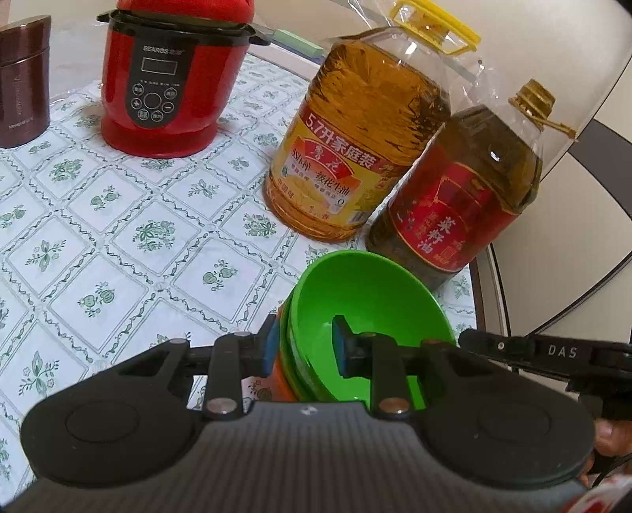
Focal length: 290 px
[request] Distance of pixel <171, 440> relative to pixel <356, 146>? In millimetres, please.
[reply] around 317 mm
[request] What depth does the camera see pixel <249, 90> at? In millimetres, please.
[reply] around 622 mm
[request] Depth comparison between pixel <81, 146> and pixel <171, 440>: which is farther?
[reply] pixel <81, 146>
